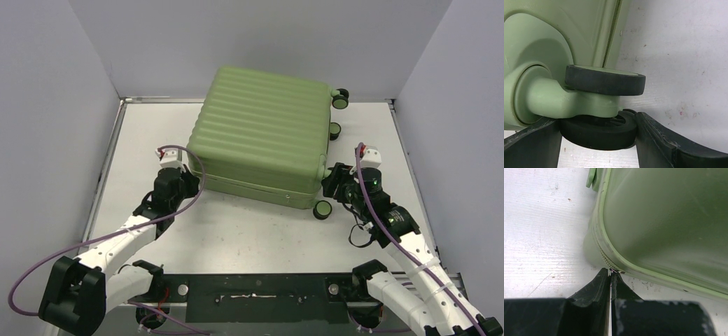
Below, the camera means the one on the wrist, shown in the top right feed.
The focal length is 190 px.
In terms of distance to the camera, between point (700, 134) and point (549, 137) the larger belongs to point (700, 134).
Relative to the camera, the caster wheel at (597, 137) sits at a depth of 10.3 cm.
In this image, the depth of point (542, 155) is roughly 9.0 cm.
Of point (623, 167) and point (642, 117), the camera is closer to point (642, 117).
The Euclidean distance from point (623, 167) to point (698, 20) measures 27.7 cm.
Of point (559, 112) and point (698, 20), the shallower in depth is point (559, 112).
